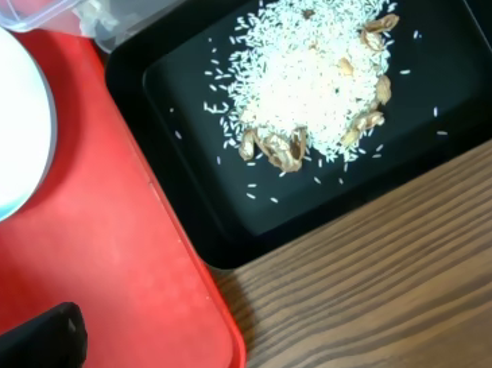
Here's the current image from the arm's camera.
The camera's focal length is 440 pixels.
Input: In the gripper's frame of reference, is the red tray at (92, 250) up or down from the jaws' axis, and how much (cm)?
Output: Down 15.5 centimetres
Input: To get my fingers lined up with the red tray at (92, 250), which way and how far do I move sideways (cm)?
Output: Left 17.8 centimetres
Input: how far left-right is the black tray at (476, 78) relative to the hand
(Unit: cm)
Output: Right 13.2 centimetres
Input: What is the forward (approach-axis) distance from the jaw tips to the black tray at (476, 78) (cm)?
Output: 24.5 centimetres
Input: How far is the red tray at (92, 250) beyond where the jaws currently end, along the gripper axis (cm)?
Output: 24.4 centimetres
